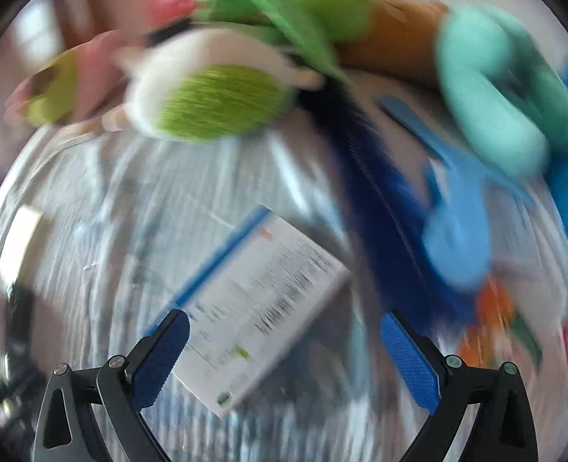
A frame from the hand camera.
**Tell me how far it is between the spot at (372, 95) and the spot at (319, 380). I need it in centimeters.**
My estimate is 38 cm.

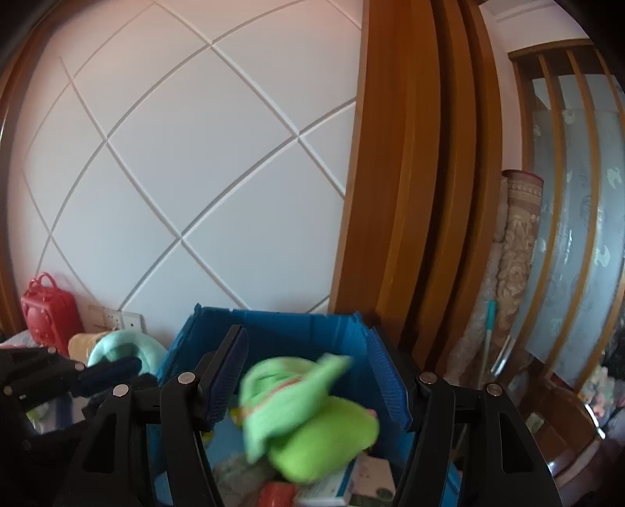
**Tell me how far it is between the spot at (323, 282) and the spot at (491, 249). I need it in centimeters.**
My estimate is 60 cm.

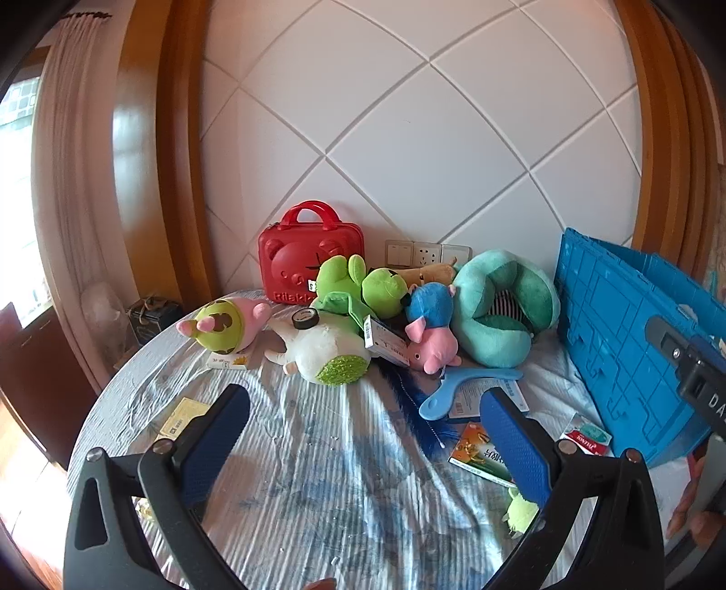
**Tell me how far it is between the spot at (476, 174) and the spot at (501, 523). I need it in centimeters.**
My estimate is 81 cm.

